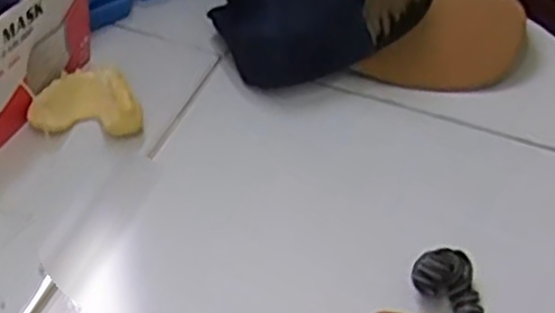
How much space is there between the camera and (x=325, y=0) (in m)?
0.52

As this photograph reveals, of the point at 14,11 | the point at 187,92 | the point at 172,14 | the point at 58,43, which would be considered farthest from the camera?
the point at 172,14

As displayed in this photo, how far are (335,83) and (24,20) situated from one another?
0.22 m

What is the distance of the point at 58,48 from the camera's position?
0.49 meters

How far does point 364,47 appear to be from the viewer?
54.1 centimetres

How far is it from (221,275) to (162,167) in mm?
96

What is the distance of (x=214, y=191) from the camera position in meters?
0.56

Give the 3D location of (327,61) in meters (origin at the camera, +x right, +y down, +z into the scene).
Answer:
(0.034, -0.065, 0.532)

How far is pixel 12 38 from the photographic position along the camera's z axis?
431 millimetres

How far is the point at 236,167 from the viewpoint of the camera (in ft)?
1.81

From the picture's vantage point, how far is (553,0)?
25.42 inches

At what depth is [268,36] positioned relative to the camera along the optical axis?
0.52 meters

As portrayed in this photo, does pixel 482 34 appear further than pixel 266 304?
Yes

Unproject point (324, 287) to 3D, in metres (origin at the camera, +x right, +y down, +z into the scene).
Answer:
(0.034, 0.096, 0.589)

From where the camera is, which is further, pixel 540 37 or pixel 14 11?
pixel 540 37

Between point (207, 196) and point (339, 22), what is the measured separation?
15.3 centimetres

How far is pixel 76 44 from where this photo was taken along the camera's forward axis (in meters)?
0.51

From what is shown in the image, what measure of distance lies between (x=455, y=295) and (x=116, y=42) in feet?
1.01

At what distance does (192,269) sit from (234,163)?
8.9 centimetres

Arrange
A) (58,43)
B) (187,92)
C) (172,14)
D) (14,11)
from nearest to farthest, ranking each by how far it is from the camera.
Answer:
(14,11) → (58,43) → (187,92) → (172,14)

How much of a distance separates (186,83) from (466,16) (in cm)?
24.4

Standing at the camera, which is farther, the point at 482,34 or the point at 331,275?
the point at 482,34

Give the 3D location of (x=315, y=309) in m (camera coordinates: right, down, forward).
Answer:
(0.027, 0.113, 0.593)
